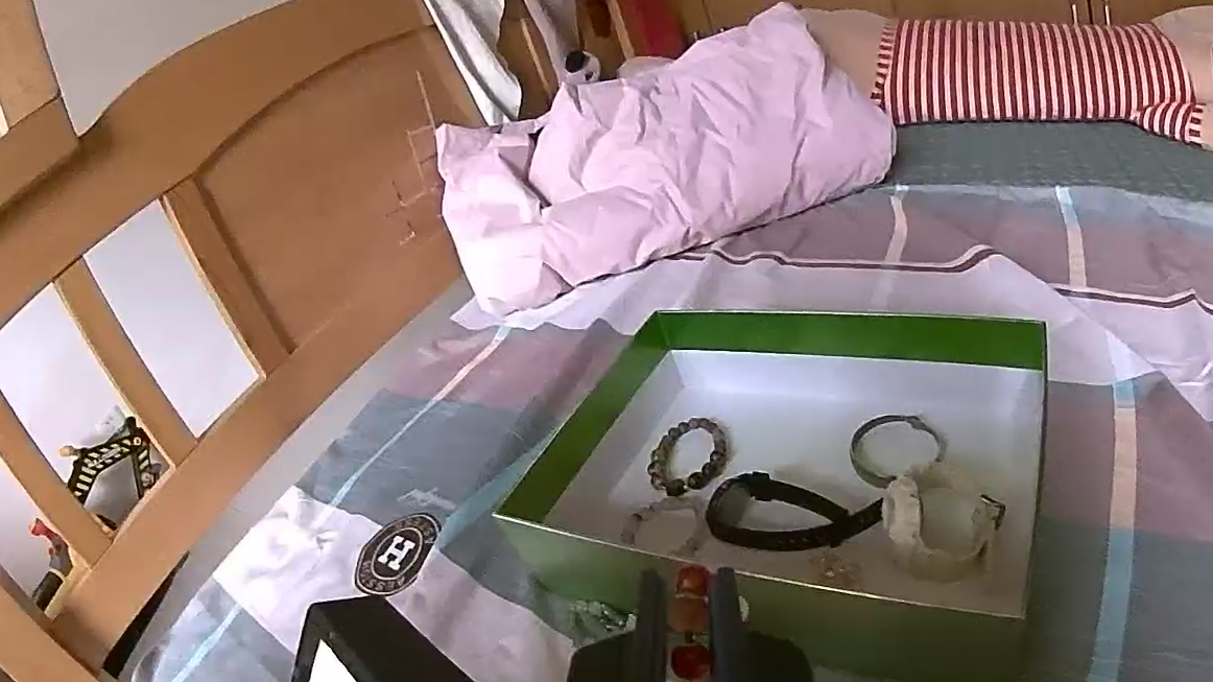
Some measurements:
- i need to know: does the wooden headboard at (280, 139) go farther from the camera or closer to the camera when it's moved to the white watch at (935, 564)?
- Closer
- Toward the white watch at (935, 564): does the striped plush toy go closer to the camera or farther from the camera?
- Closer
- Which way along the image's horizontal axis does the black watch at (738, 493) need to go to meet the white watch at (935, 564)? Reply with left or right.
- Right
- the spot where the wooden headboard at (280, 139) is: what camera-relative move (left/right, up/down, forward/back) gets the black watch at (738, 493) there?
- Left 46.9 centimeters; up 34.8 centimeters; forward 15.8 centimeters
- In this wrist-camera shot, is the striped plush toy to the right or the left of the black watch at (738, 493)?
- Right
